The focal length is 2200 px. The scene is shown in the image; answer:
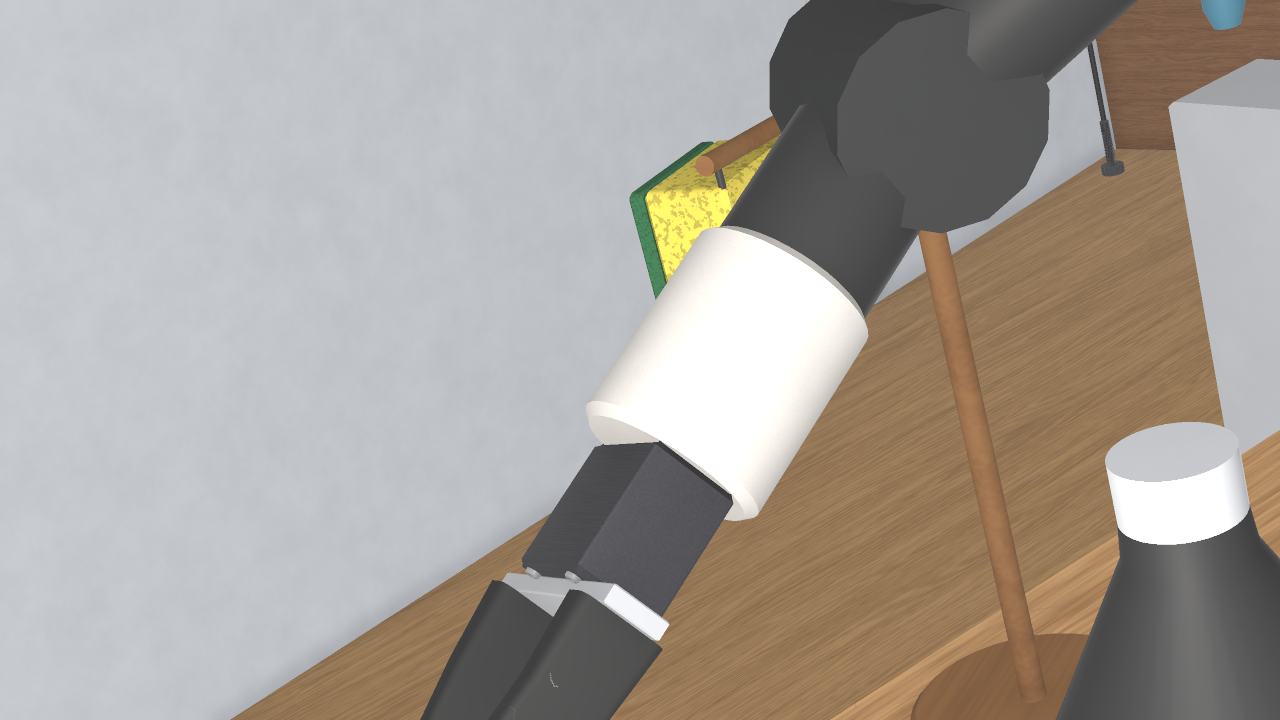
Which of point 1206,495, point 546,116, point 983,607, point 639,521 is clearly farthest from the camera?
point 546,116

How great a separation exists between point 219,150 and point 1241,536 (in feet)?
9.045

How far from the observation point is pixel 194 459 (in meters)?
3.149

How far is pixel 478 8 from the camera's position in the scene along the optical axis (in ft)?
11.249

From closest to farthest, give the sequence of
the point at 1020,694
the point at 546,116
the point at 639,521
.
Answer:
the point at 639,521
the point at 1020,694
the point at 546,116

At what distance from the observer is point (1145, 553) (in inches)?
19.64

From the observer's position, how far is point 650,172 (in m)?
3.711

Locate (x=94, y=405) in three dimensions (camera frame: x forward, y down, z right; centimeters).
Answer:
(303.2, 6.3, -75.1)

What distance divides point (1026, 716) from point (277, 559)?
2.403m

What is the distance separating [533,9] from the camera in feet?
11.498

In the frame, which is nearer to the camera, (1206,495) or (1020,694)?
(1206,495)

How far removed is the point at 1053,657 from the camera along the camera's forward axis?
1010 mm

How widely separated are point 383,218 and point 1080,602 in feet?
7.758

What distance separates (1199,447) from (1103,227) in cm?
379.4

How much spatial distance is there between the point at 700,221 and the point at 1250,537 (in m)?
0.307

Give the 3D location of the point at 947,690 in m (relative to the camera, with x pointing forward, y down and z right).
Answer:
(1.006, 0.151, 0.141)

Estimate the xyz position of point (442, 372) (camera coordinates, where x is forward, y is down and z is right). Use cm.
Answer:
(344.4, 2.0, -30.9)

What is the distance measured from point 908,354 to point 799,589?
825mm

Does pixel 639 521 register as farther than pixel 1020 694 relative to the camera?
No

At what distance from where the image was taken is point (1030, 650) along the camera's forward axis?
3.181 feet

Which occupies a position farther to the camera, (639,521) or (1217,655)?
(639,521)

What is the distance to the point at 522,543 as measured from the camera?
11.623 feet

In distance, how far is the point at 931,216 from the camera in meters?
0.654
